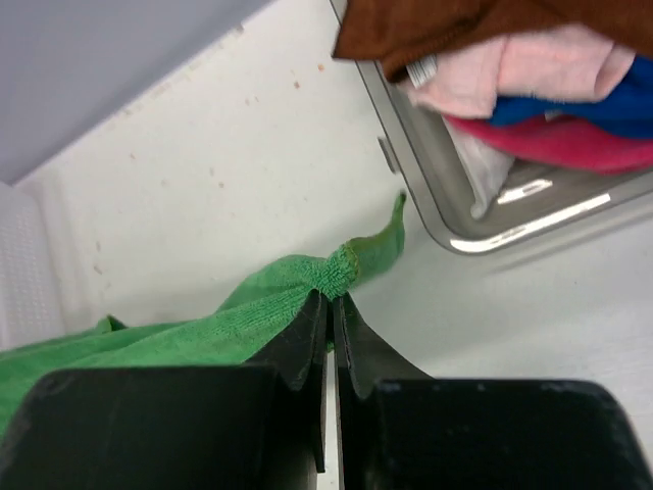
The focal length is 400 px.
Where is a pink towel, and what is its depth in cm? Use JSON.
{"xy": [569, 142], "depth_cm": 32.0}
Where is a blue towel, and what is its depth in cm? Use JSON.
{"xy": [624, 112], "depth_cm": 26.3}
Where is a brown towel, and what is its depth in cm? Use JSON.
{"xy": [395, 33], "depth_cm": 33.2}
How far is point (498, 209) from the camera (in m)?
0.382
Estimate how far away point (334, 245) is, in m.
0.456
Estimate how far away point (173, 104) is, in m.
0.587
